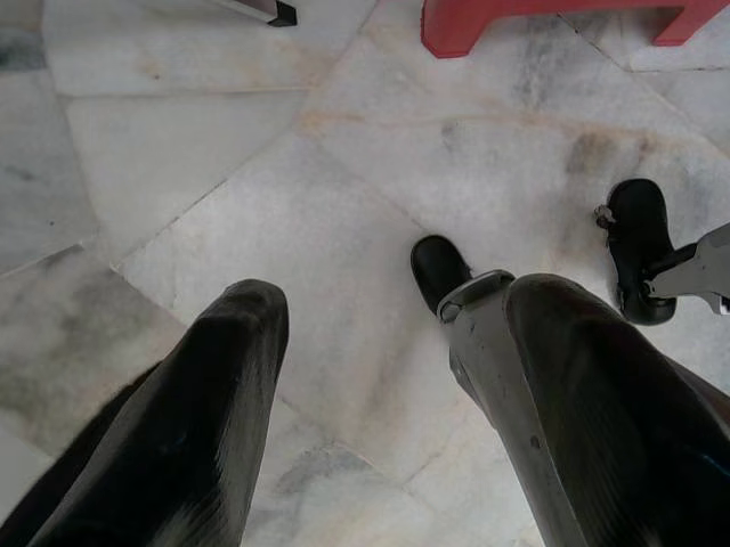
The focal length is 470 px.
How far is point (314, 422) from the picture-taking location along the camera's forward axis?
678mm

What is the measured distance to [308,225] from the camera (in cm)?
64.2

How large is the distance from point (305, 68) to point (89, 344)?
506 mm

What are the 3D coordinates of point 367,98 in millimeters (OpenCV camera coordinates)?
(-3, -237, 618)

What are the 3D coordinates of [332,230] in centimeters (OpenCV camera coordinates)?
(-5.2, -6.1, 64.2)

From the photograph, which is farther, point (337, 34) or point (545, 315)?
point (337, 34)

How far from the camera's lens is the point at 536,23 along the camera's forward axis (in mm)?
602

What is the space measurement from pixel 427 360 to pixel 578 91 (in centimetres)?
41.9

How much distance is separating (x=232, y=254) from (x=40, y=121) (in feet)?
1.061

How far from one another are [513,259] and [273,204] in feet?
1.123

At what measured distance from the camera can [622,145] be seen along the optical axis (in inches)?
24.43

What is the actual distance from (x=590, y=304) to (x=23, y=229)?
2.604 ft

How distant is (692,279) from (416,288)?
0.324 metres

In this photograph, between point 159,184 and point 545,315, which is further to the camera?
point 159,184

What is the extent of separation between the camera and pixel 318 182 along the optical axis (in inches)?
24.97

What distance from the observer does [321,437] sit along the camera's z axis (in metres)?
0.681

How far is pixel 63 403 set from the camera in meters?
0.698

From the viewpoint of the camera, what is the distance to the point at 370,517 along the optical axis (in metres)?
0.699

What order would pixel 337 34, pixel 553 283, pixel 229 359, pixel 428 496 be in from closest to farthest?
pixel 229 359 < pixel 553 283 < pixel 337 34 < pixel 428 496

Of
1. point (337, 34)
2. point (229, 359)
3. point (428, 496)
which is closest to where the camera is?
point (229, 359)

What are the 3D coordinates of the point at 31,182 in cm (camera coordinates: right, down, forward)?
(-48.0, -13.1, 65.1)

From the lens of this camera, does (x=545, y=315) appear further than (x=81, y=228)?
No

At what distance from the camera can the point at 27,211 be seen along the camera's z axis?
0.657m
